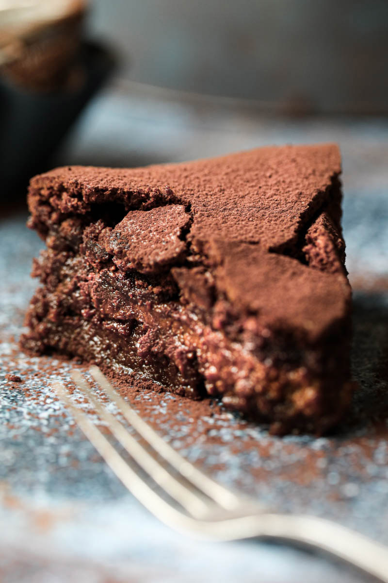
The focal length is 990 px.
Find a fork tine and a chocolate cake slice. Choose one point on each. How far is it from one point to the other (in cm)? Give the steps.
Fork tine: pixel (167, 449), depth ≈ 21.6 cm
Chocolate cake slice: pixel (203, 279), depth ≈ 22.9 cm
Difference in the image plane ≈ 3.8 cm
Depth difference = 22.9 − 21.6 = 1.3 cm
Distance = √(difference in the image plane² + depth difference²) = √(3.8² + 1.3²) = 4.0 cm
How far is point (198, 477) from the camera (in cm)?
20.7
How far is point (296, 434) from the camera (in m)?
0.220
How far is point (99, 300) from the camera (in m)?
0.255
